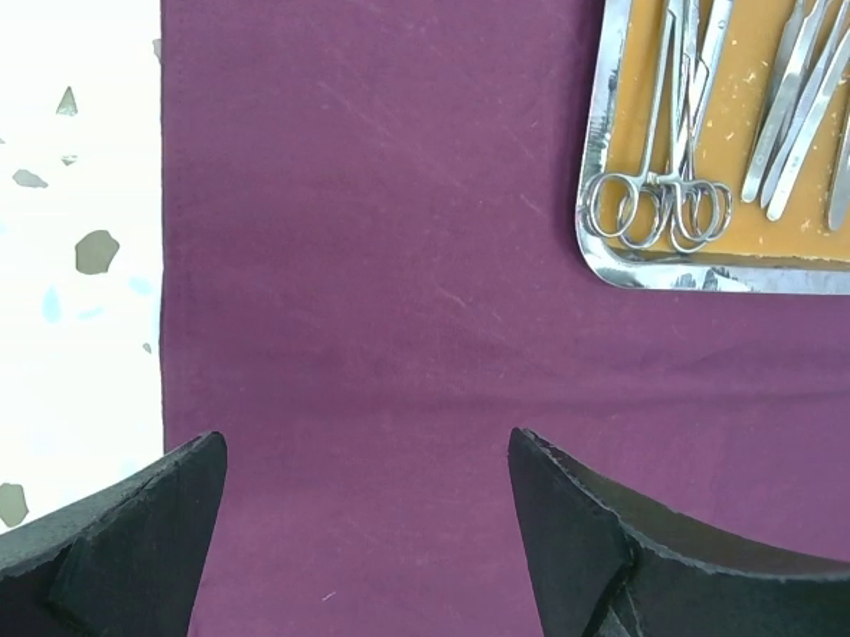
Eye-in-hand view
Between the purple cloth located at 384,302 and the tray located at 708,271, the end-of-arm tool is nearest to the purple cloth.
